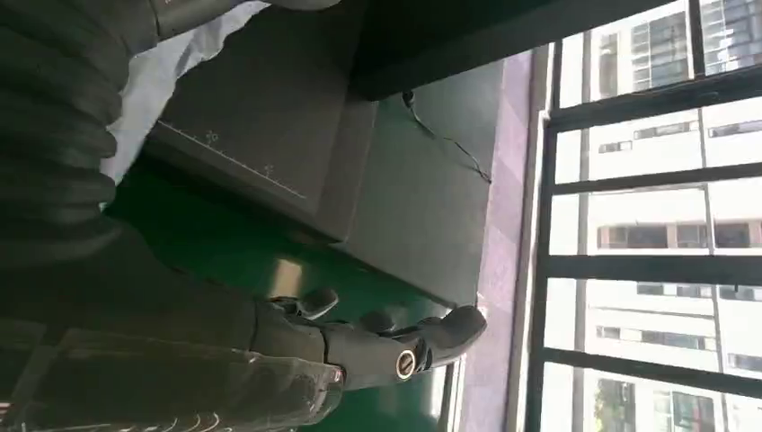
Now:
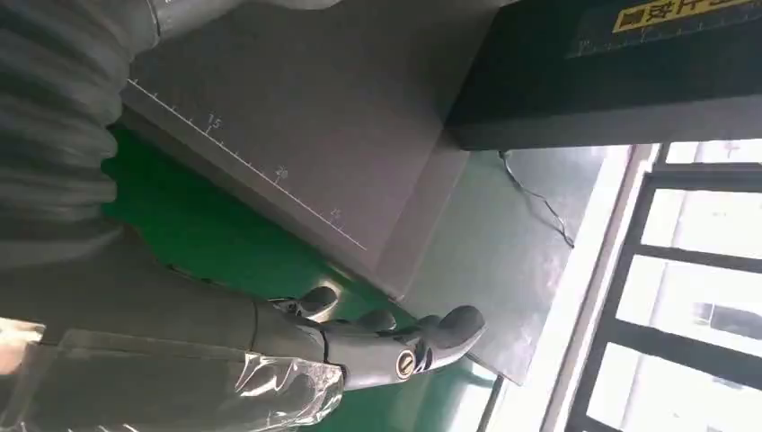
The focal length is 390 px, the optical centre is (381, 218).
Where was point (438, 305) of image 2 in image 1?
[383, 247]
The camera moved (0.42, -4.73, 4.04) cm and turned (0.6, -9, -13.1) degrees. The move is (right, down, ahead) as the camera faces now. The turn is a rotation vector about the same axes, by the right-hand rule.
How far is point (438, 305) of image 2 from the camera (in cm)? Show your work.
Match in image 1: (383, 247)
Lens distortion: small
Without the rotation = (383, 247) rotated by (-0.6, 9, 13.1) degrees = (437, 258)
Shift in y = 258 - 305 = -47 px
Pixels from centre = 258 - 218 = 40 px
Depth = (focal length · move down - pixels from centre · move ahead) / shift = (390 · (-4.73) - 40 · 4.04) / (-47) = (-1844.7 - 161.6) / (-47) = -2006.3 / (-47) = 42.7 cm
